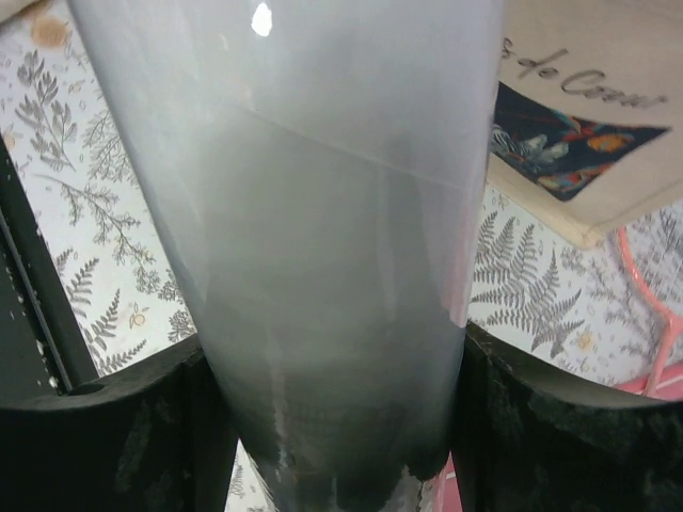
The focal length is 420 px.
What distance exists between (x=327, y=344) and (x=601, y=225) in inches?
14.76

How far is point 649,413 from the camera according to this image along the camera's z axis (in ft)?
0.14

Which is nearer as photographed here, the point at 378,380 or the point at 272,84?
the point at 272,84

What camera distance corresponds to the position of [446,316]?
82 mm

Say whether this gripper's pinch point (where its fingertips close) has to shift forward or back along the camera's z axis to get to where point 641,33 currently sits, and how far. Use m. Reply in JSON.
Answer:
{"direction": "forward", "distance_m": 0.026}

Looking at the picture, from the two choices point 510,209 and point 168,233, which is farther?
point 510,209

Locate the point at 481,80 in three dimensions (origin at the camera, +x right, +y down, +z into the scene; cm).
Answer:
(2.0, -2.7, 6.1)

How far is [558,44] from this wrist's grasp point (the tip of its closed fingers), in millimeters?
167

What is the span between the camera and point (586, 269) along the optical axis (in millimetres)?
381

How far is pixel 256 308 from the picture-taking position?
0.226ft

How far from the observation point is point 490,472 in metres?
0.09

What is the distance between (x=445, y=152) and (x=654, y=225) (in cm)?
45.1

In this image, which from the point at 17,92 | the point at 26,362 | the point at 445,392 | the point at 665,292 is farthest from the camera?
the point at 665,292

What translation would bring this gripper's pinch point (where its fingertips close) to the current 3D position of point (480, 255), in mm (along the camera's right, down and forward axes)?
(120, -24, 217)

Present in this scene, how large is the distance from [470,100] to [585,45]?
0.578ft

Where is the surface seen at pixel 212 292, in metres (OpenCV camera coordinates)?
(-0.022, 0.005, 0.071)

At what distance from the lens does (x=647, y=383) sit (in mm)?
349

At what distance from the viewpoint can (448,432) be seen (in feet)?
0.35

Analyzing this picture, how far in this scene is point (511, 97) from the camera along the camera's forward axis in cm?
24.9

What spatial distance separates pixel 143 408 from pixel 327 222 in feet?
0.14

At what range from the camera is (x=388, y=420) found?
8.3 cm

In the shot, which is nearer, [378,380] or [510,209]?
[378,380]

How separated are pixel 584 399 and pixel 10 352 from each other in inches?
13.71

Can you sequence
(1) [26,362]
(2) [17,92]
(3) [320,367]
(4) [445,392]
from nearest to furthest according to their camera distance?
(3) [320,367]
(4) [445,392]
(1) [26,362]
(2) [17,92]

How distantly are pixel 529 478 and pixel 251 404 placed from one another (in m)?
0.05

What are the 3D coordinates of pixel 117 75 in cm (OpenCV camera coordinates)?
(-3.1, -2.5, 5.6)

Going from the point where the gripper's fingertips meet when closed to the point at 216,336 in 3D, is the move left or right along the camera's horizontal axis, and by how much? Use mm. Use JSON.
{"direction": "left", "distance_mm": 23}
